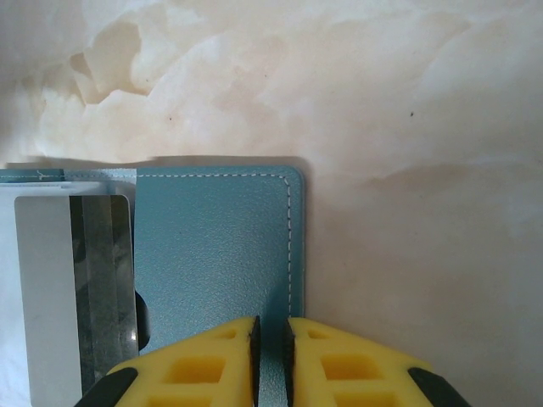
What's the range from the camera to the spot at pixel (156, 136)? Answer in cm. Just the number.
11.3
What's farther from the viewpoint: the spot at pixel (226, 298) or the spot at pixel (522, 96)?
spot at pixel (226, 298)
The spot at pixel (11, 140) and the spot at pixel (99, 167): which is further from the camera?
spot at pixel (11, 140)
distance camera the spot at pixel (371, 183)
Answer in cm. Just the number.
8.2
